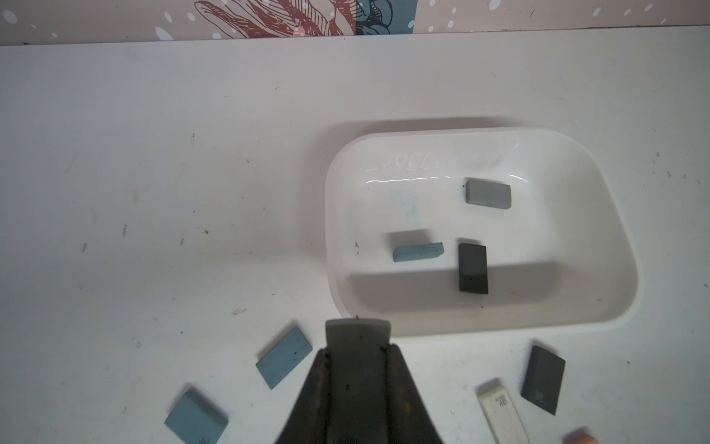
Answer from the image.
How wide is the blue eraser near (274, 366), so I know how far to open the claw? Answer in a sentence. It measures about 25 mm.
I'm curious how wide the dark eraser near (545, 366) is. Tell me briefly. Probably around 30 mm.
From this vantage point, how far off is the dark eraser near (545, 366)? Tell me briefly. 220 mm.
